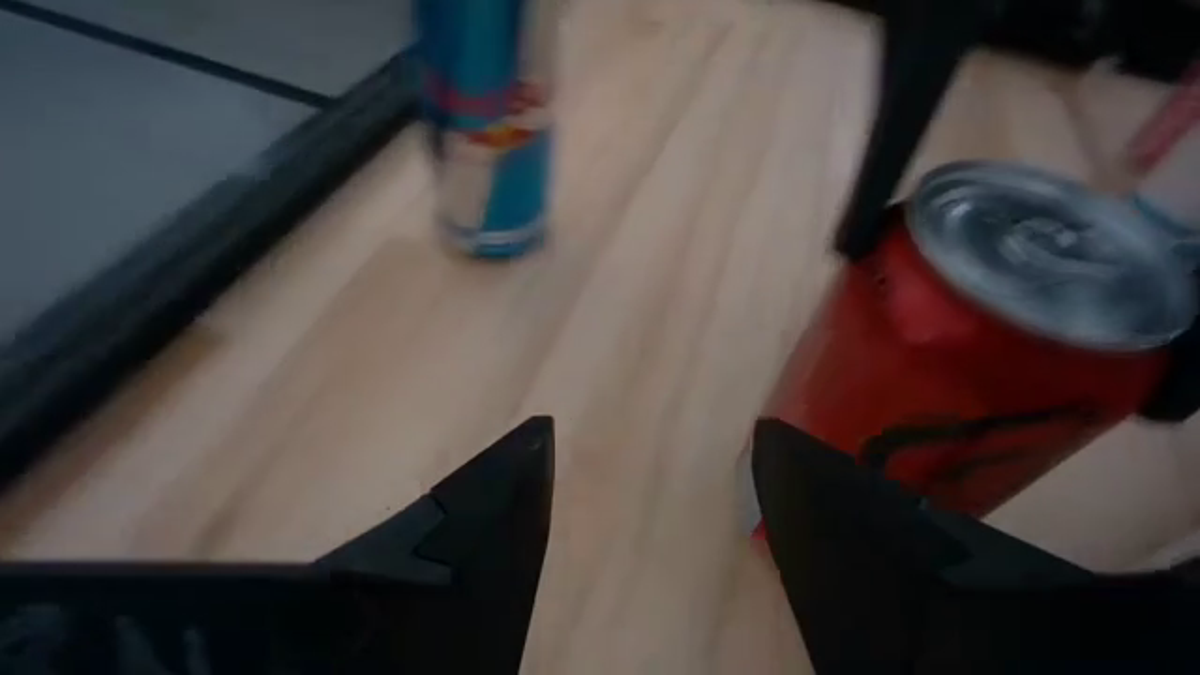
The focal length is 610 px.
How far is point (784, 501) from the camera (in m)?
0.091
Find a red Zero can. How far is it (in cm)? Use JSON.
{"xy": [981, 353], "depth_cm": 11.4}
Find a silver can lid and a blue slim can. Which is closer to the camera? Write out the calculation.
Silver can lid: pixel (1047, 252), depth ≈ 12.0 cm
Blue slim can: pixel (484, 38), depth ≈ 19.9 cm
Depths: 12.0 < 19.9
Answer: silver can lid
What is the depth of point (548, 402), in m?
0.235
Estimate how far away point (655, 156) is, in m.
0.354
